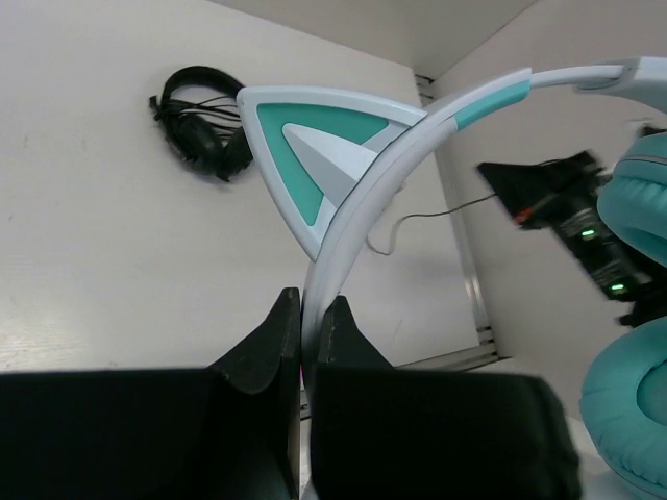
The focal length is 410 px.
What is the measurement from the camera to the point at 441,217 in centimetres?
93.6

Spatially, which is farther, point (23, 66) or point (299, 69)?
point (299, 69)

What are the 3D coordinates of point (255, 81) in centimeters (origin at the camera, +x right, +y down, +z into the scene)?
(-14.1, -31.4, 74.2)

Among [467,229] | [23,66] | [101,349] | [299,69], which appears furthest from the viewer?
[467,229]

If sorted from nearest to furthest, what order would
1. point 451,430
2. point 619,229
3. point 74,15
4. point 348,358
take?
point 451,430 → point 348,358 → point 619,229 → point 74,15

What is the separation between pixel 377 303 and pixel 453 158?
1.634ft

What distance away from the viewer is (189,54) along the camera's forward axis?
2.229ft

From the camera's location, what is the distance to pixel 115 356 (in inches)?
19.86

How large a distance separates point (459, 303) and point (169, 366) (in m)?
0.606

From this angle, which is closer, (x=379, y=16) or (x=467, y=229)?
(x=379, y=16)

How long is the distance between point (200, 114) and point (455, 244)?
611mm

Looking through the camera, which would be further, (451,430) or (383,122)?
(383,122)

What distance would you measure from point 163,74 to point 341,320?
2.197 feet

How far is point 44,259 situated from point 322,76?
1.997 feet

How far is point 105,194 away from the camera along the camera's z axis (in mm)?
548

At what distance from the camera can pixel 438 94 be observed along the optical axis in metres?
1.091

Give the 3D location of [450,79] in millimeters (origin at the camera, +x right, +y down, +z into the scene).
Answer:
(304, -452, 1056)

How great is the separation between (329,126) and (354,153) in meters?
0.010

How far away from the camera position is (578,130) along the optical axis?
31.68 inches

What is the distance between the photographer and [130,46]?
62.4 cm

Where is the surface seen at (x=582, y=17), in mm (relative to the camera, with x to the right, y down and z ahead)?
(488, -465, 795)

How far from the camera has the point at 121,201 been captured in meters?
0.557

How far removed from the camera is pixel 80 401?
0.037m
